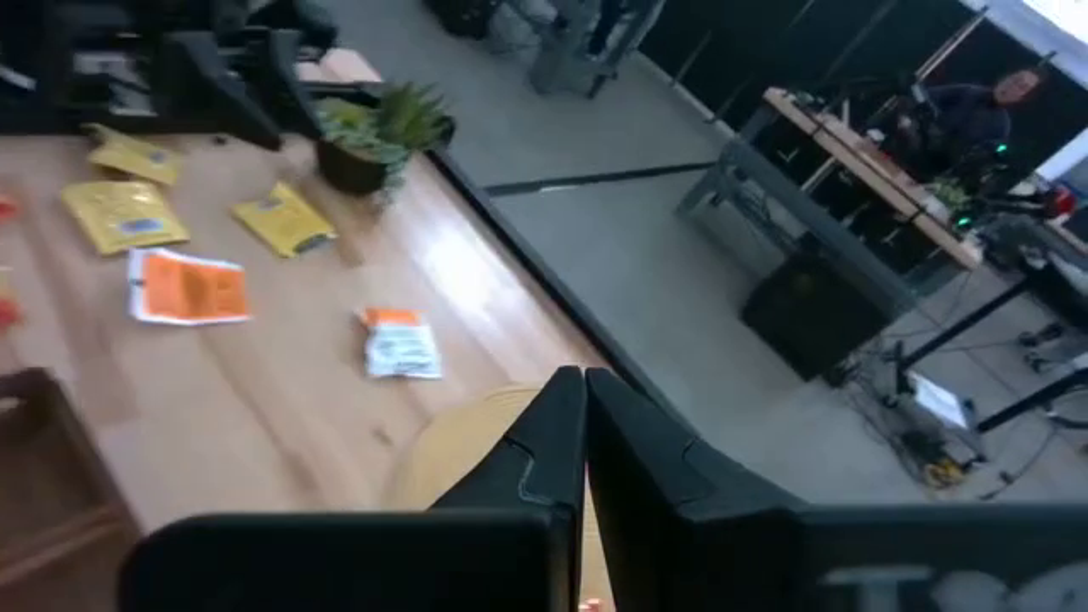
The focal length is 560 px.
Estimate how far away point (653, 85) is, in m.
4.733
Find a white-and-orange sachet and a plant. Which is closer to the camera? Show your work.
White-and-orange sachet: pixel (403, 345), depth ≈ 48.5 cm
Plant: pixel (378, 126), depth ≈ 56.3 cm
Comparison: 48.5 < 56.3
Closer to the camera: white-and-orange sachet
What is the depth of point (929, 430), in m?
2.899
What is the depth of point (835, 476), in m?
2.275
